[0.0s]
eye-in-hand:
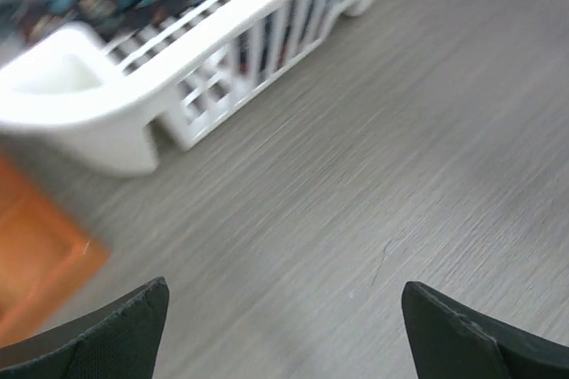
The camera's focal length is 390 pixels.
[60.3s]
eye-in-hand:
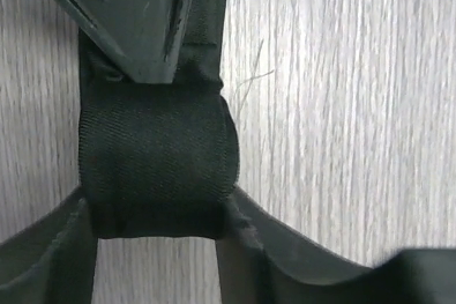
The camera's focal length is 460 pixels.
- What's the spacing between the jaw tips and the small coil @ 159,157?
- 1.3 in.
